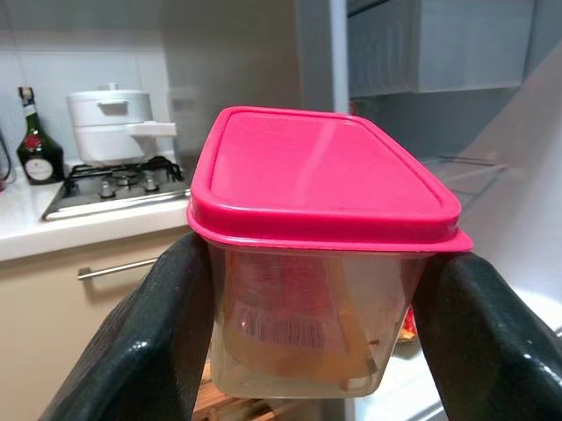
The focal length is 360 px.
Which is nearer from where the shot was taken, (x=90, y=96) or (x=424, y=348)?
(x=424, y=348)

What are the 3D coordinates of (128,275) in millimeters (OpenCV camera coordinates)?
(-282, 116, 646)

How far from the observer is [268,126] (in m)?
0.135

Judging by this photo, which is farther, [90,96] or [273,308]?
[90,96]

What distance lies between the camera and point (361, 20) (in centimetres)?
42.6

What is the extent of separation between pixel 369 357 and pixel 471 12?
1.357 feet

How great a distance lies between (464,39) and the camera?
383 millimetres

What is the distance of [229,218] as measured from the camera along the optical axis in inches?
2.83

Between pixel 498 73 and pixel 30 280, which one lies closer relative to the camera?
pixel 498 73

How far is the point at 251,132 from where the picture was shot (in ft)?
0.414

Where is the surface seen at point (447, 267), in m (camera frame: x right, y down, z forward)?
(0.035, 0.012, 0.077)

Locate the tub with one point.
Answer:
[325, 194]

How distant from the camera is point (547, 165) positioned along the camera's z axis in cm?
44.4

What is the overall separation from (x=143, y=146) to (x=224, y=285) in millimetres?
906

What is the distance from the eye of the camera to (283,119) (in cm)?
14.5

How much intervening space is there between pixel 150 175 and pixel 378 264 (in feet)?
2.778

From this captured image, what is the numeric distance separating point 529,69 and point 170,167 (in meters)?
0.765

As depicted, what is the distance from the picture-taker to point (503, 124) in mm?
482
